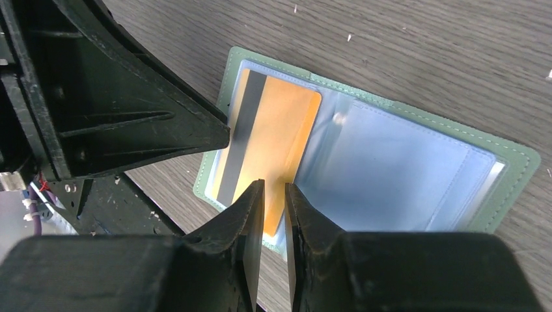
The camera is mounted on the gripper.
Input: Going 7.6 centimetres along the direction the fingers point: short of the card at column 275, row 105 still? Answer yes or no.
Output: no
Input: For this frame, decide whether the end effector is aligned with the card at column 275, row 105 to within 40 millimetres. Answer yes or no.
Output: yes
